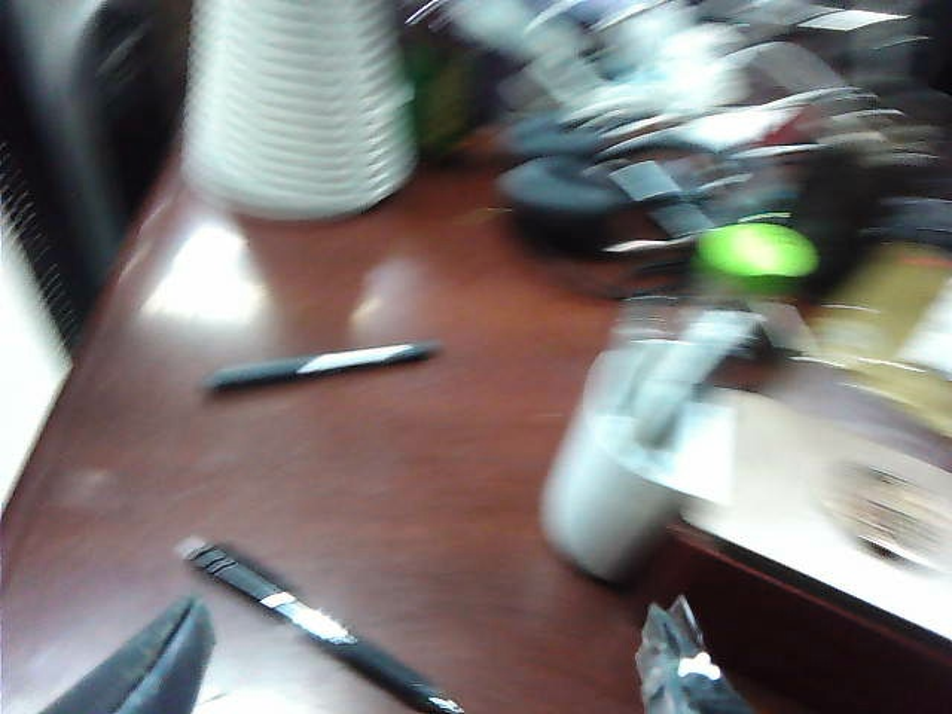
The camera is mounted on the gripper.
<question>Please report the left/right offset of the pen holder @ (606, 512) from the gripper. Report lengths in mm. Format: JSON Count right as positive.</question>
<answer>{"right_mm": 62}</answer>
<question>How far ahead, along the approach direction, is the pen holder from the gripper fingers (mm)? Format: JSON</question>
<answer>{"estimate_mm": 168}</answer>
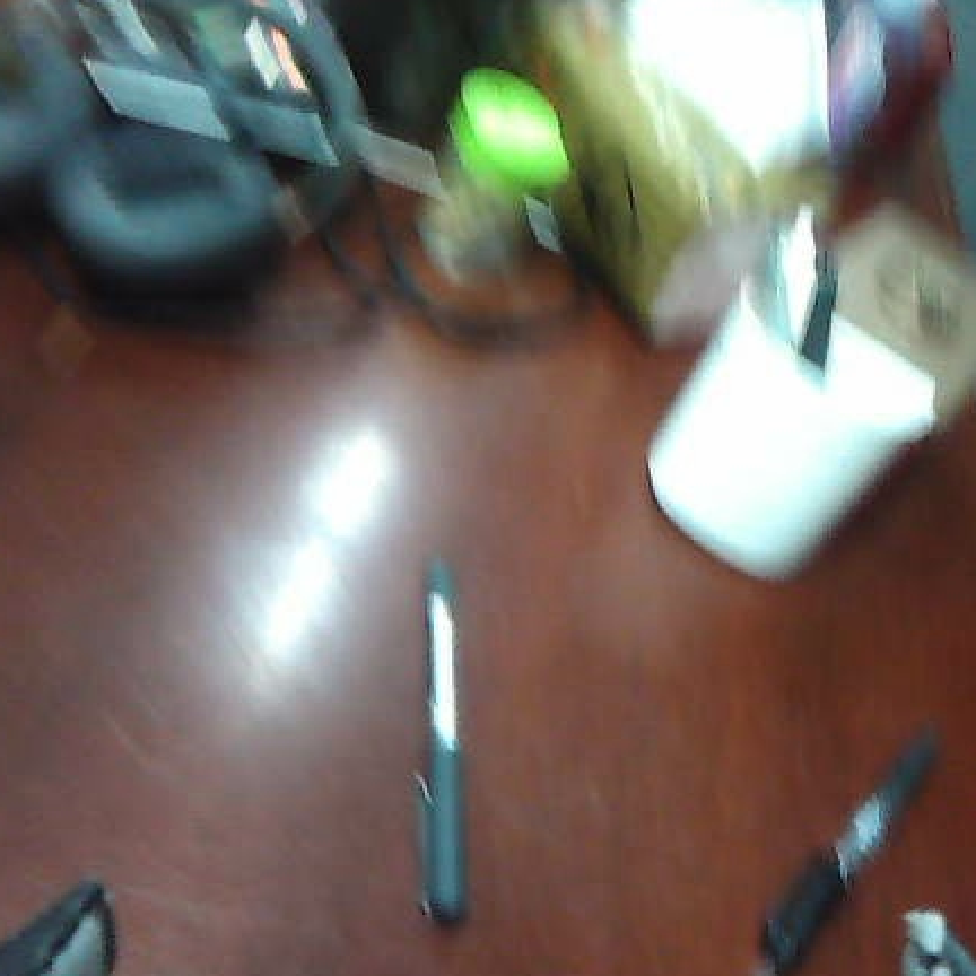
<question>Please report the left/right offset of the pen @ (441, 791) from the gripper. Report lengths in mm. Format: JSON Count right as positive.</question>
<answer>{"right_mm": -45}</answer>
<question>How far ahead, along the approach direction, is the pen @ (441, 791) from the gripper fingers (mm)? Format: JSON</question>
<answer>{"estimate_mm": 184}</answer>
